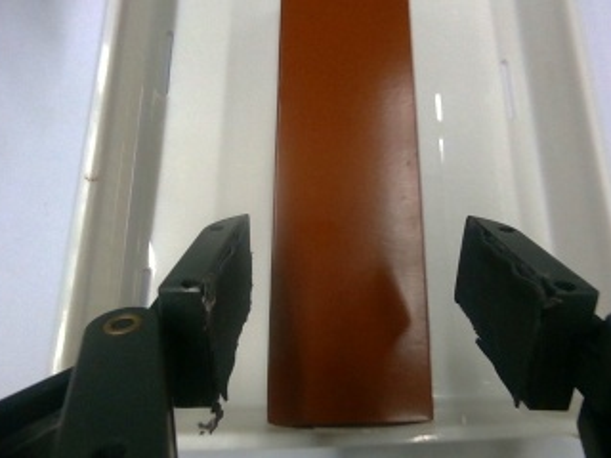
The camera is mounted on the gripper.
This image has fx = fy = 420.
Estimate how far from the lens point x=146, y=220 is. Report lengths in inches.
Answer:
Close to 7.0 inches.
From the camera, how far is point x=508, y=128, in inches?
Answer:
I'd estimate 8.3 inches.
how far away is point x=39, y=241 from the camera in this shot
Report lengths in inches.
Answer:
6.9 inches.
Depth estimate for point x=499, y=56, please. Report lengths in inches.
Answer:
Close to 8.7 inches.
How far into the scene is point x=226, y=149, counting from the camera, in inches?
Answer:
It's 7.5 inches away.
